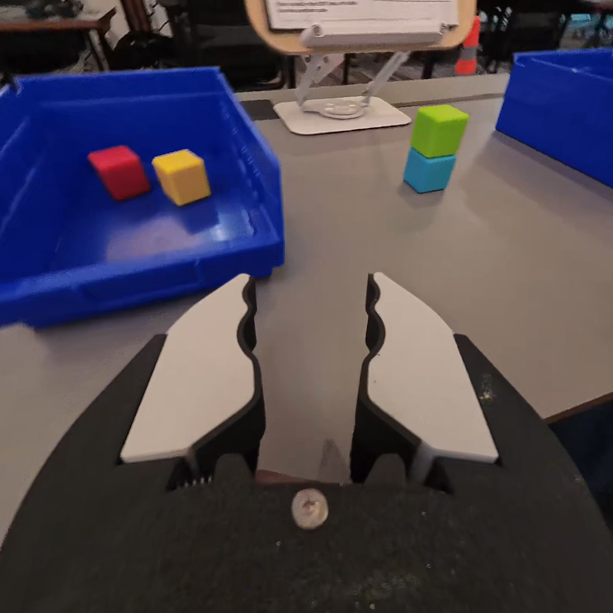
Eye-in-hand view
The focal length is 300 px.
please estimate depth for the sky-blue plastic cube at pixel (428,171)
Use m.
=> 0.345 metres
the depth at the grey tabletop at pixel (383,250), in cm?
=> 29.7 centimetres
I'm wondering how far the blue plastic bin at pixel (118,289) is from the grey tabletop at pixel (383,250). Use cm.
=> 22.8 centimetres
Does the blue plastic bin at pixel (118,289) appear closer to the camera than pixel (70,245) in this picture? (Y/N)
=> Y
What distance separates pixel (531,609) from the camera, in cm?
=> 4.0 centimetres
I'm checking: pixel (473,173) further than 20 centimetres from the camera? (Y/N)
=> Y
